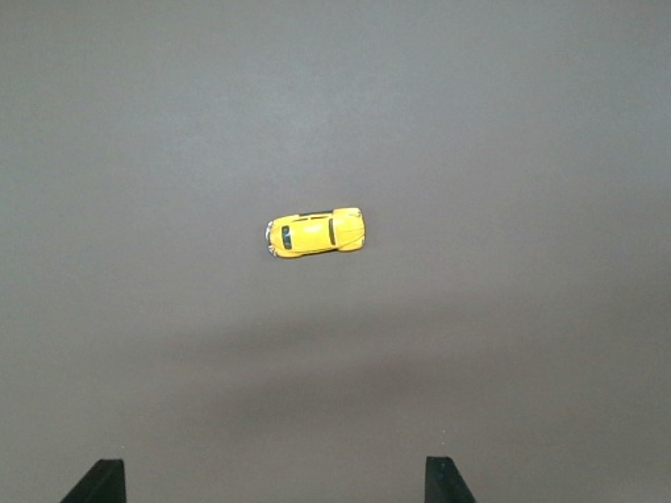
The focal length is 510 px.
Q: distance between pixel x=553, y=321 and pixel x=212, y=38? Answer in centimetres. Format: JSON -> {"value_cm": 44.3}
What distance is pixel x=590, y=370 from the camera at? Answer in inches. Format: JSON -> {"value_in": 20.9}
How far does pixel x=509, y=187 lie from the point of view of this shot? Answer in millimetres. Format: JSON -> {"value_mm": 515}
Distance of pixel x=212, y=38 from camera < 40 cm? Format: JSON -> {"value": false}
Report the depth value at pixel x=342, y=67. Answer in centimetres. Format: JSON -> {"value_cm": 50.4}
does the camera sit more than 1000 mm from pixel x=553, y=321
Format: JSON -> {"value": false}
